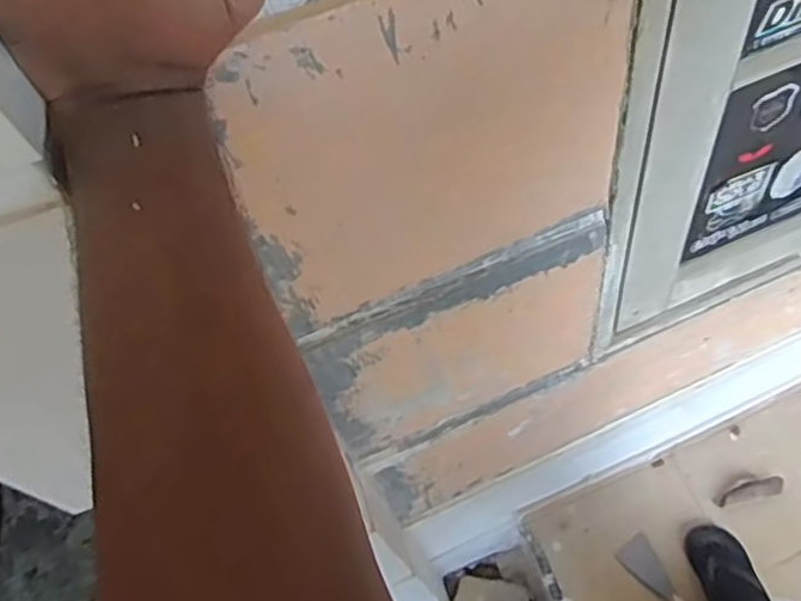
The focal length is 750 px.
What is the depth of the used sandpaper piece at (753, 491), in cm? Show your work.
Endpoints: (713, 498), (784, 482)
True size ≈ 14.5 cm
Apparent size = √((784 − 713)² + (498 − 482)²) = 73 px
Distance from the camera = focal length × true size / apparent size = 750 × 14.5 / 73 = 149.0 cm
